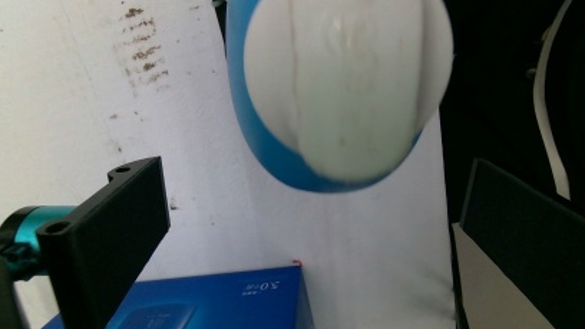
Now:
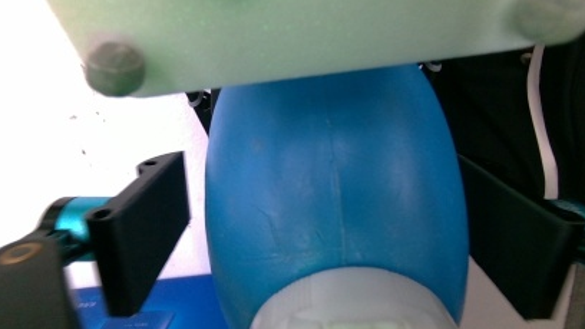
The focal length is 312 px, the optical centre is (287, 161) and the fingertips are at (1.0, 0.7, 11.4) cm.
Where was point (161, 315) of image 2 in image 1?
[182, 307]
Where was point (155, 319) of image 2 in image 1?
[177, 311]
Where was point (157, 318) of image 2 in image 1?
[178, 310]
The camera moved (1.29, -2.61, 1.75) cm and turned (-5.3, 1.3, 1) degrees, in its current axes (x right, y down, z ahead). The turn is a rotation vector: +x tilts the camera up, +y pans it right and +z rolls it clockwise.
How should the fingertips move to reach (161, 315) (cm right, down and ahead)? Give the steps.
Same point in image 1: (182, 307)
Lens distortion: small
Without the rotation = (182, 307) rotated by (5.3, -1.3, -1) degrees = (180, 276)
Parallax in y = 276 - 315 = -39 px
Pixels from centre = 276 - 161 = 115 px
Depth = (focal length * move down - pixels from centre * move ahead) / parallax = (312 * (-2.61) - 115 * 1.75) / (-39) = (-814.32 - 201.25) / (-39) = -1015.57 / (-39) = 26.0 cm
Right of the camera = (x - centre x) * depth / focal length = (161 - 287) * 26.0 / 312 = -10.5 cm
Down from the camera = (y - centre y) * depth / focal length = (315 - 161) * 26.0 / 312 = 12.8 cm
Offset = (right, down, depth) - fingertips = (-10.5, 12.8, 26.0) - (1.0, 0.7, 11.4) = (-11.5, 12.1, 14.6) cm
Is that point where the fingertips would close? no
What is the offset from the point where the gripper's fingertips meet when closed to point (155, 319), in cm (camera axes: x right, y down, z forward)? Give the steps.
Same point in image 1: (177, 311)
Lens distortion: small
Without the rotation = (177, 311) rotated by (5.3, -1.3, -1) degrees = (176, 280)
Parallax in y = 280 - 319 = -39 px
Pixels from centre = 280 - 161 = 119 px
Depth = (focal length * move down - pixels from centre * move ahead) / parallax = (312 * (-2.61) - 119 * 1.75) / (-39) = (-814.32 - 208.25) / (-39) = -1022.57 / (-39) = 26.2 cm
Right of the camera = (x - centre x) * depth / focal length = (155 - 287) * 26.2 / 312 = -11.1 cm
Down from the camera = (y - centre y) * depth / focal length = (319 - 161) * 26.2 / 312 = 13.3 cm
Offset = (right, down, depth) - fingertips = (-11.1, 13.3, 26.2) - (1.0, 0.7, 11.4) = (-12.1, 12.6, 14.8) cm
Is that point where the fingertips would close? no
